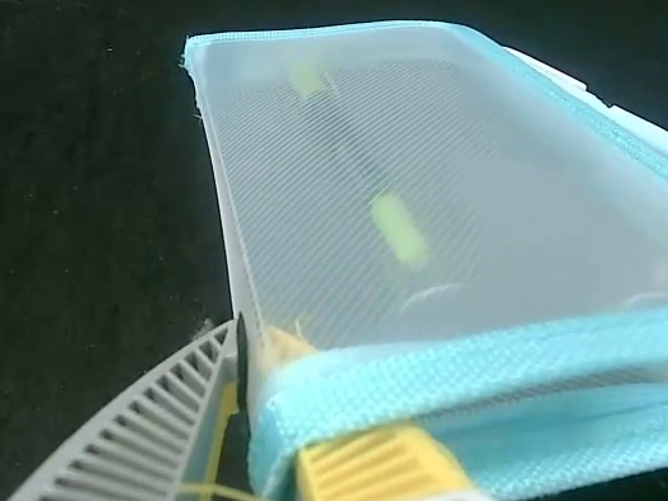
Depth check: which is nearer the camera, point <136, 195> or point <328, 203>? Answer: point <328, 203>
